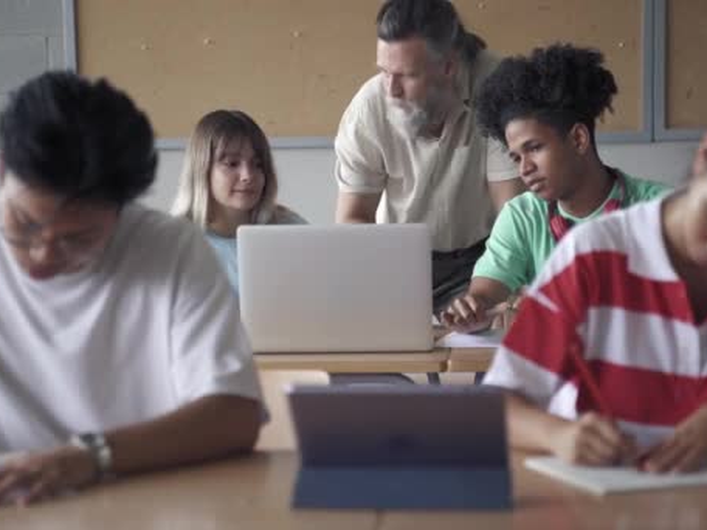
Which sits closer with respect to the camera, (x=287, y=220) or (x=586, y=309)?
(x=586, y=309)

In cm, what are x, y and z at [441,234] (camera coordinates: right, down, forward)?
(26, -9, 327)

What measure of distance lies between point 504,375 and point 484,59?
1.91 m

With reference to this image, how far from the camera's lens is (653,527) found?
1135 mm

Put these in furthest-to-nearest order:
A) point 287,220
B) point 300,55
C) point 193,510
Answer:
1. point 300,55
2. point 287,220
3. point 193,510

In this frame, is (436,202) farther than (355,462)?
Yes

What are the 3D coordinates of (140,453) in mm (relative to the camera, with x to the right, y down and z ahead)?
(-259, 229, 1370)

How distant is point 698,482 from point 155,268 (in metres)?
0.76

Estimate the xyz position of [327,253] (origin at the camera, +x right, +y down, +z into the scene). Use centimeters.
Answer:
(-5, -2, 234)

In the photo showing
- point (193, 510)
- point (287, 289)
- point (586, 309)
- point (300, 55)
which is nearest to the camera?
point (193, 510)

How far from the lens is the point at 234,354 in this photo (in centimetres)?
149

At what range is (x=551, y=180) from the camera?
2.53 m

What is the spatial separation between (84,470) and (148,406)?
260mm

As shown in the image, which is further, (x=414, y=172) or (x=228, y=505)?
(x=414, y=172)

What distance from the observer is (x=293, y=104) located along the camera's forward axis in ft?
12.7

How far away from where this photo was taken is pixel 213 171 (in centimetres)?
315

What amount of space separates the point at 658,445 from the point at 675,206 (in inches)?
13.7

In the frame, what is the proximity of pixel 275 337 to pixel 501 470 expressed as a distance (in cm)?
122

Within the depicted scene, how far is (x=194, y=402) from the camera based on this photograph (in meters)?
1.45

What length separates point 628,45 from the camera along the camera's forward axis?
12.2 ft

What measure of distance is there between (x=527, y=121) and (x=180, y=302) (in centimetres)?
128

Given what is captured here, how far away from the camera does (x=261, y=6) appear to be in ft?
12.6

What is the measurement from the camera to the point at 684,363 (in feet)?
4.98
